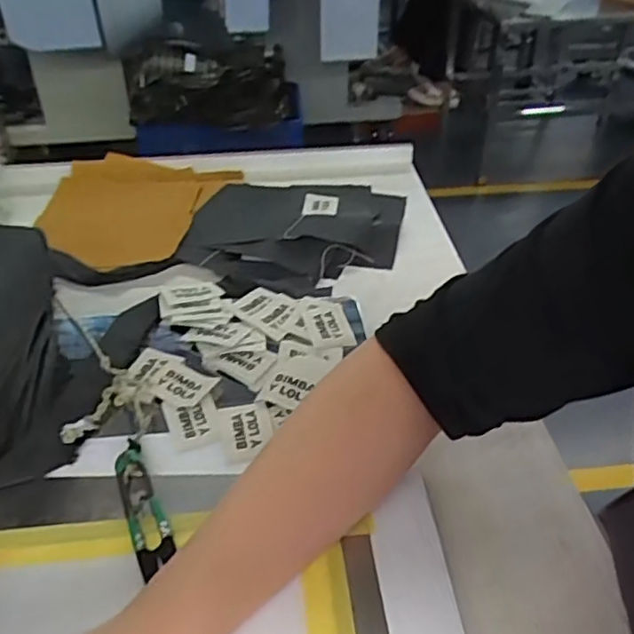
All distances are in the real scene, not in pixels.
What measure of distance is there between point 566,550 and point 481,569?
53 mm

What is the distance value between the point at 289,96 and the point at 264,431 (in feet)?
8.444

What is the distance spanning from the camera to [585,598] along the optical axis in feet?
1.249

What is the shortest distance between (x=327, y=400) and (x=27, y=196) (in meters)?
0.518

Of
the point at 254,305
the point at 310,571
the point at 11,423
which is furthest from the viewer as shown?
the point at 254,305

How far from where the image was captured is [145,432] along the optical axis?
44.3 cm

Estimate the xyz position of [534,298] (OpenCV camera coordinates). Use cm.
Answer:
(10.6, -0.9, 32.2)

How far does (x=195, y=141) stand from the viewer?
2.298m

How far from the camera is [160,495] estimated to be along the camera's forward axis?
15.97 inches

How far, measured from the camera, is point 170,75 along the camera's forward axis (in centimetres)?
267.1

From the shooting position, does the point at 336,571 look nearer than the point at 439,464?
Yes

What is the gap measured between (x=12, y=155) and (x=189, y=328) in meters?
2.296

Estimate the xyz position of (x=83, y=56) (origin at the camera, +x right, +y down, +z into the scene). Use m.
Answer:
(-0.833, -0.928, 2.359)

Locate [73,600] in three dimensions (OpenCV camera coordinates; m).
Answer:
(-0.131, 0.152, 0.355)

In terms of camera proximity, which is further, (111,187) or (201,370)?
(111,187)

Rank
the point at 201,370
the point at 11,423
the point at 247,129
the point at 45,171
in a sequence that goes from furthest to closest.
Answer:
1. the point at 247,129
2. the point at 45,171
3. the point at 201,370
4. the point at 11,423

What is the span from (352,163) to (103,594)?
1.903ft

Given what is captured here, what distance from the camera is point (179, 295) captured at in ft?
1.844

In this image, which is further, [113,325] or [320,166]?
[320,166]

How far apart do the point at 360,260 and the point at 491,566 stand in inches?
13.05

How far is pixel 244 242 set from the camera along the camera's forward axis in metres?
0.650

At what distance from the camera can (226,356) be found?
1.655 feet

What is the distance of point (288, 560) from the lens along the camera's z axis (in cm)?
34.9
